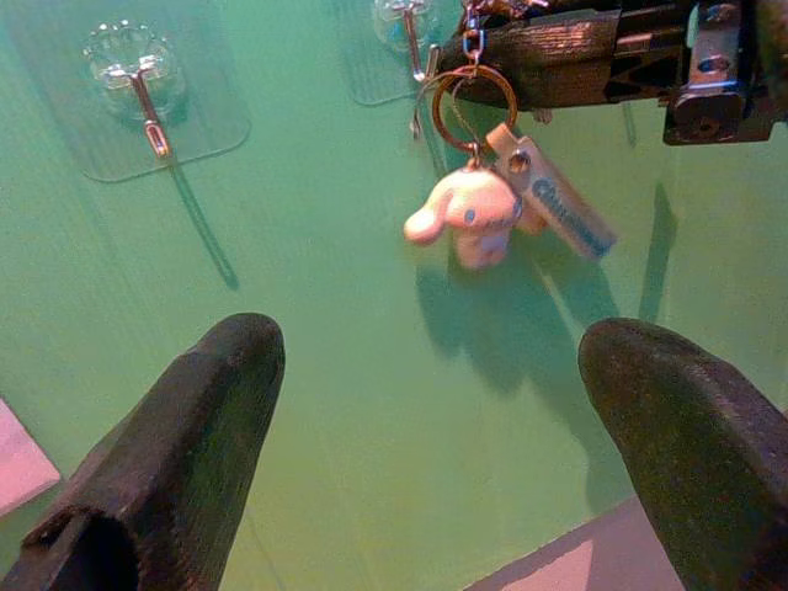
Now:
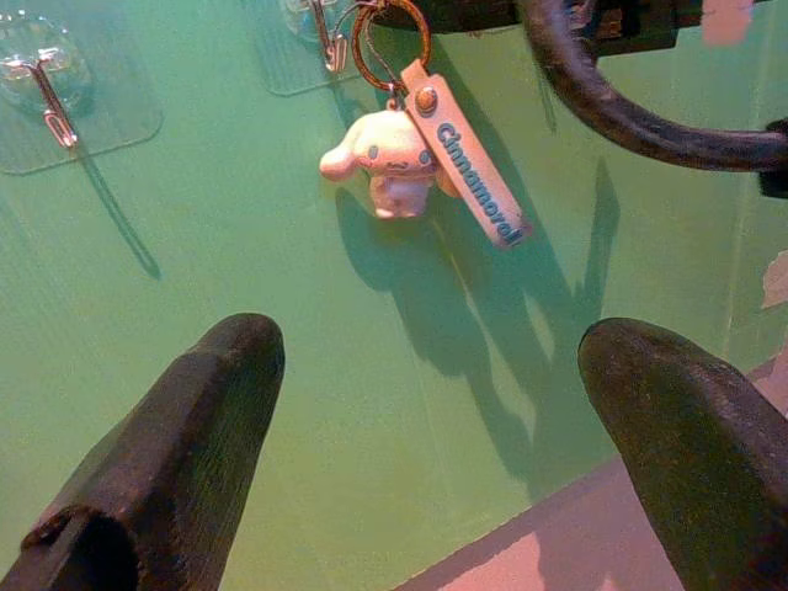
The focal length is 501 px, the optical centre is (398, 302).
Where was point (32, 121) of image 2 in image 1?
[129, 130]
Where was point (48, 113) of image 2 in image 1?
[149, 123]
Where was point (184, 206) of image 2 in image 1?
[265, 215]
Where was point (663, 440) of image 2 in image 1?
on the gripper
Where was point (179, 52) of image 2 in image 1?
[271, 61]
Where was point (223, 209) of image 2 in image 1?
[303, 220]
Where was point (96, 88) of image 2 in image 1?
[190, 96]
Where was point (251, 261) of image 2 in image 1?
[326, 272]
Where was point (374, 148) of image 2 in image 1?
moved
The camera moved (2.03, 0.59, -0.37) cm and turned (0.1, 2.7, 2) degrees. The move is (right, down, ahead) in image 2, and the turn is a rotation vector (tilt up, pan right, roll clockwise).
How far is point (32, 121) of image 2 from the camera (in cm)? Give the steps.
Match in image 1: (129, 130)
Lens distortion: small
Corrected for the turn = (129, 130) rotated by (-0.1, -2.7, -2) degrees = (92, 136)
Parallax in x = 92 - 32 = 60 px
Pixels from centre = 92 - 398 = -306 px
Depth = (focal length · move right - pixels from centre · move ahead) / parallax = (501 · 2.03 - (-306) · (-0.37)) / 60 = (1017.03 - 113.22) / 60 = 903.81 / 60 = 15.1 cm
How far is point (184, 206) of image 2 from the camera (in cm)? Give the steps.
Match in image 1: (265, 215)
Lens distortion: small
Corrected for the turn = (265, 215) rotated by (-0.1, -2.7, -2) degrees = (236, 220)
Parallax in x = 236 - 184 = 52 px
Pixels from centre = 236 - 398 = -162 px
Depth = (focal length · move right - pixels from centre · move ahead) / parallax = (501 · 2.03 - (-162) · (-0.37)) / 52 = (1017.03 - 59.94) / 52 = 957.09 / 52 = 18.4 cm
